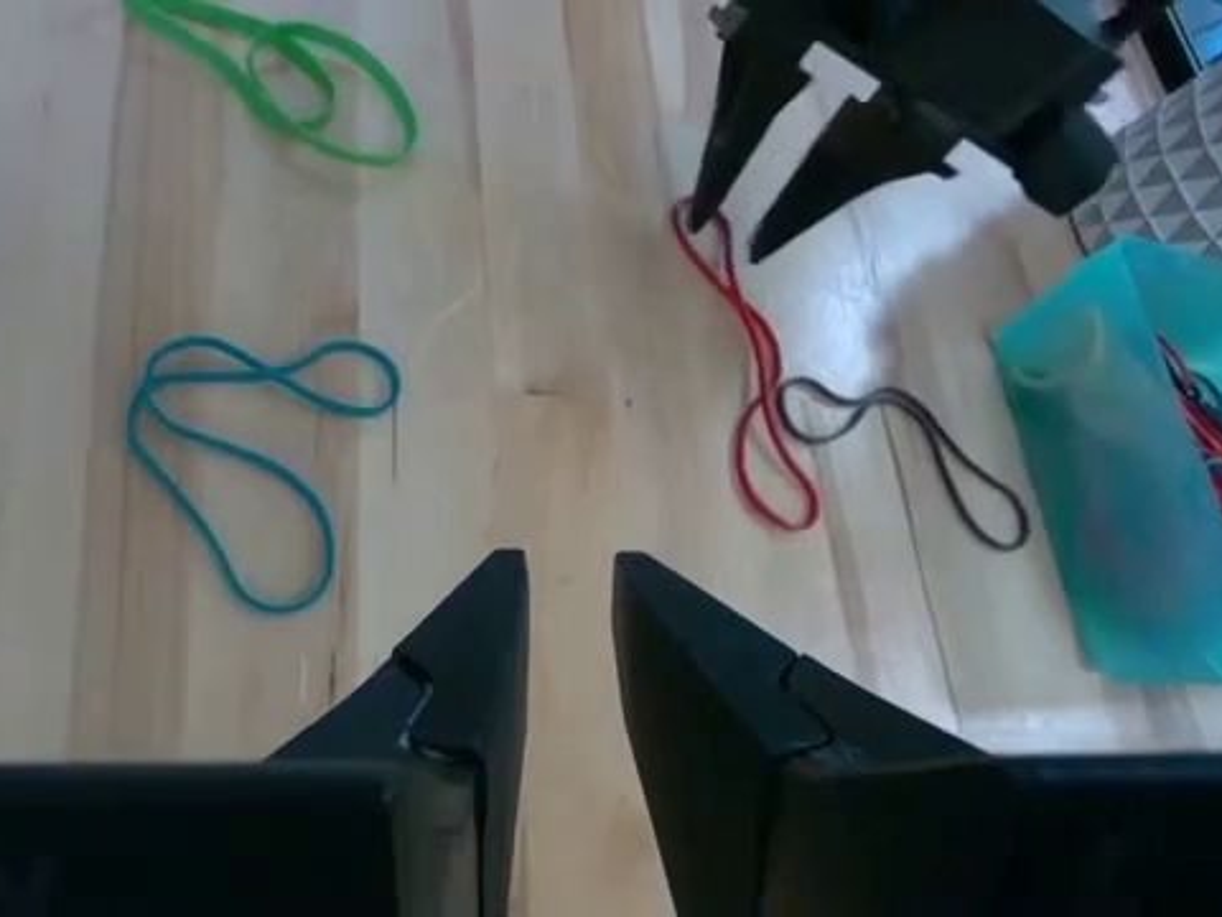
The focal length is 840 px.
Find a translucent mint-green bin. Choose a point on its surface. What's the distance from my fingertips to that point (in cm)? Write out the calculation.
Where the fingertips would meet: at (591, 596), depth ~ 10.9 cm
Translucent mint-green bin: at (1157, 582), depth ~ 31.5 cm
Ahead = object depth - fingertip depth = 31.5 - 10.9 = 20.6 cm
Right of the fingertips ~ 23.7 cm
Down from the fingertips ~ 3.1 cm
Total distance = sqrt(ahead**2 + right**2 + down**2) = sqrt(20.6**2 + 23.7**2 + 3.1**2) = 31.6 cm
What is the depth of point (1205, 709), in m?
0.360
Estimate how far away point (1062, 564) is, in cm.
35.3
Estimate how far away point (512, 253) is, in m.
0.299
